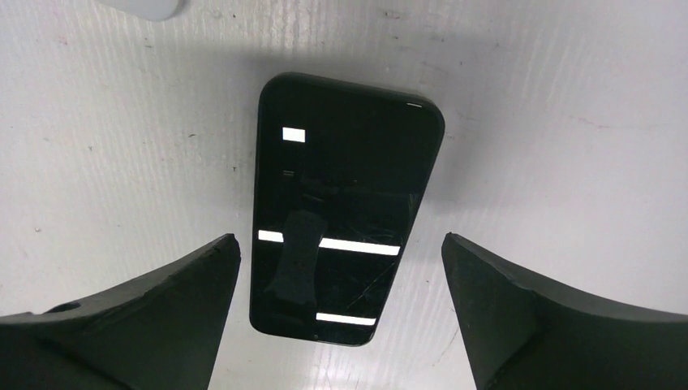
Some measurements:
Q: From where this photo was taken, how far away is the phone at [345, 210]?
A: 0.157 m
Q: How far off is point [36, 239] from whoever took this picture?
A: 0.177 m
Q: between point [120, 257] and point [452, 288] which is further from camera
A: point [120, 257]
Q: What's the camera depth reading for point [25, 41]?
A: 0.129 m
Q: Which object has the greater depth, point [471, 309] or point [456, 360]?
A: point [456, 360]
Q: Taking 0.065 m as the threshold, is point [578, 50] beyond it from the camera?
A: yes
